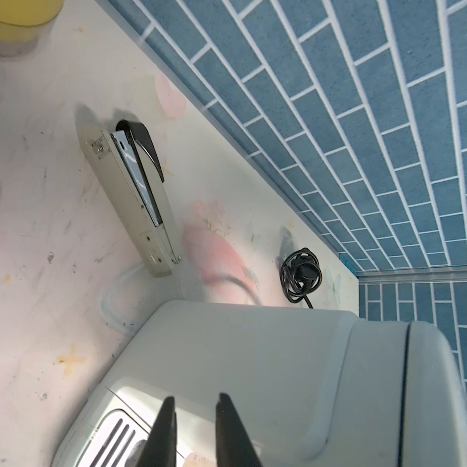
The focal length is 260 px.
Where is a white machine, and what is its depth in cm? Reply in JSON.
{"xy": [343, 390], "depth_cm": 13.9}
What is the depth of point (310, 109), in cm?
36.8
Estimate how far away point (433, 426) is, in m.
0.111
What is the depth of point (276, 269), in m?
0.483
